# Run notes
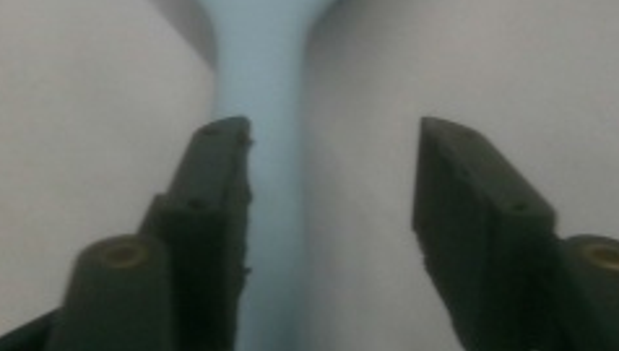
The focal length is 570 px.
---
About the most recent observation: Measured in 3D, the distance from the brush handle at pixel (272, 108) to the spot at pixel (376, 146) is four centimetres.
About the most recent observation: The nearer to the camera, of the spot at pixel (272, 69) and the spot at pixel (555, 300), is the spot at pixel (555, 300).
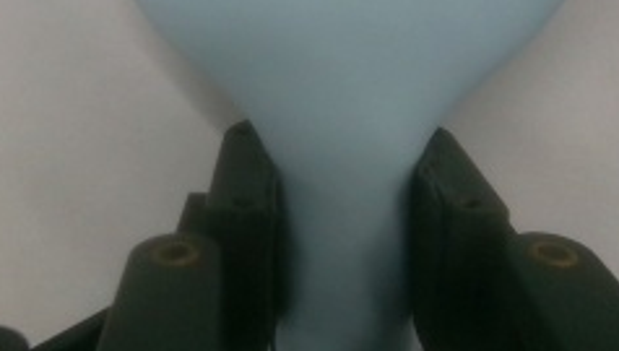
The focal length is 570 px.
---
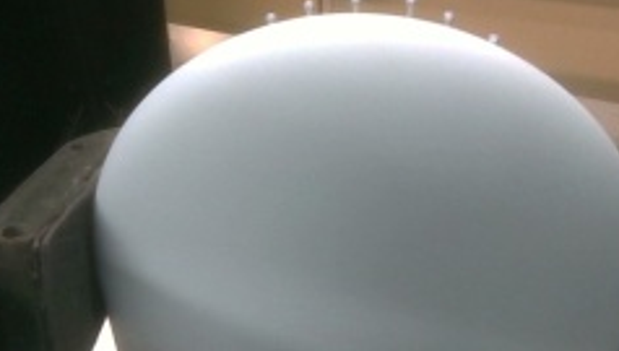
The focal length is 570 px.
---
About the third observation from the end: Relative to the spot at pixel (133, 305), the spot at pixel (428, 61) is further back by nine centimetres.
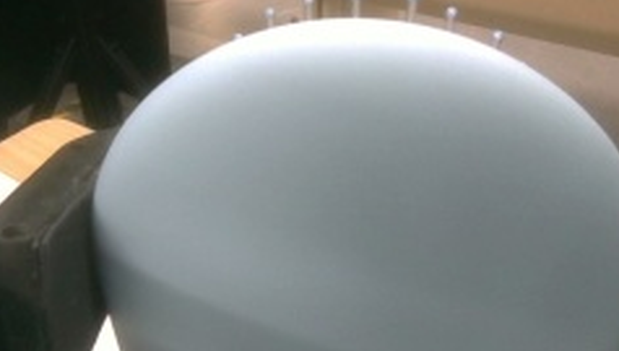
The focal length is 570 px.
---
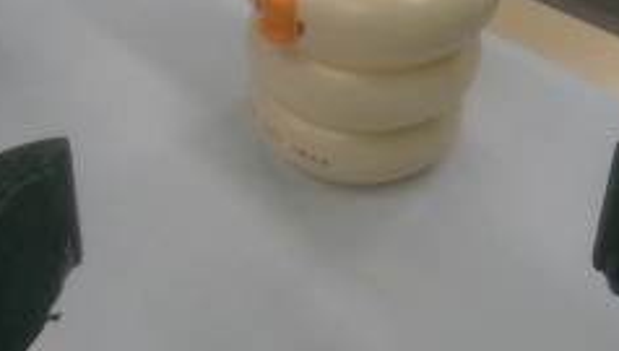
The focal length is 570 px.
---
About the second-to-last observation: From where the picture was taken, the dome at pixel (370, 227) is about seven centimetres away.
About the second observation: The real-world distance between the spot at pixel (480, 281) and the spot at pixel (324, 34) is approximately four centimetres.
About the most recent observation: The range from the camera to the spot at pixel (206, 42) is thirty-three centimetres.
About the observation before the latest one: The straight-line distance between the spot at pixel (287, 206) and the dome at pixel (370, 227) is one centimetre.
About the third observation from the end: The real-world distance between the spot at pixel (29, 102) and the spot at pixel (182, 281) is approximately one hundred forty-one centimetres.
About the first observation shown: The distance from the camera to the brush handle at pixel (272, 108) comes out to twelve centimetres.
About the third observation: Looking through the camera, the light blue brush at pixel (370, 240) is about seven centimetres away.
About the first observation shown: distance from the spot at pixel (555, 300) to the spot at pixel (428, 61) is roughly nine centimetres
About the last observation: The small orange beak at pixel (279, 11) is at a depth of nineteen centimetres.
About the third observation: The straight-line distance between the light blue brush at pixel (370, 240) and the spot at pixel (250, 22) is one hundred eighty-one centimetres.
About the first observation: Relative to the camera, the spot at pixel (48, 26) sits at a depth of sixteen centimetres.
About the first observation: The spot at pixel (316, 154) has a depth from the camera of fifteen centimetres.
